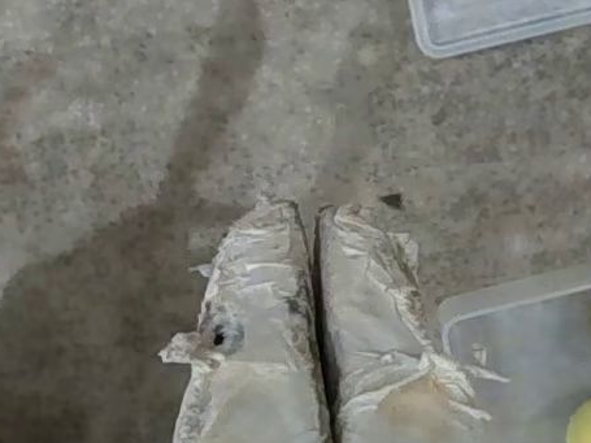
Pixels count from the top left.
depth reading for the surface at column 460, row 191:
0.54m
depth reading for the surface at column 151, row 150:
0.53m
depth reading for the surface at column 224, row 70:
0.53m
